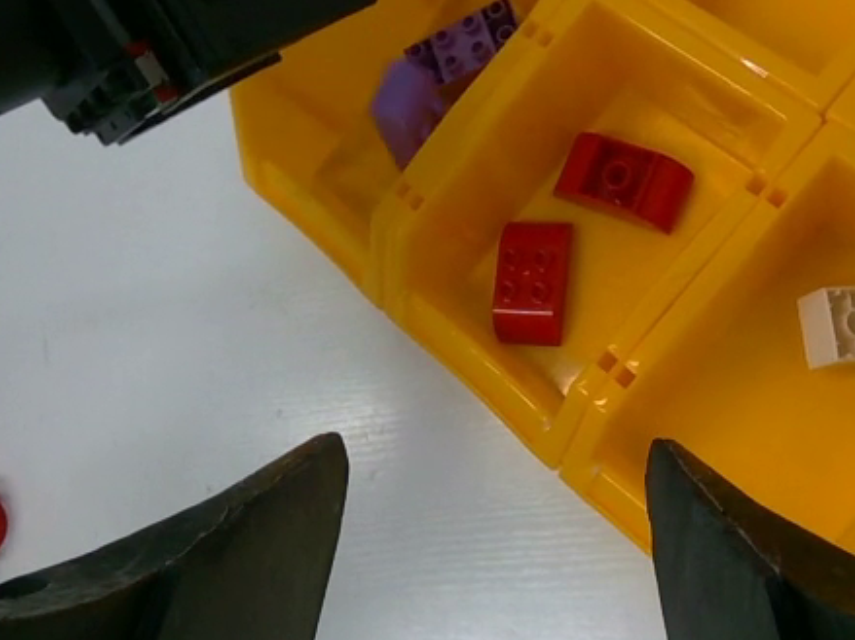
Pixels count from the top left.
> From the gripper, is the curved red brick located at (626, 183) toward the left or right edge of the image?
right
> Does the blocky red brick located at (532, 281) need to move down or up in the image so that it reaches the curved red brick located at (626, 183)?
up
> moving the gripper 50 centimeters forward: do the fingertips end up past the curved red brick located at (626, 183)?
yes
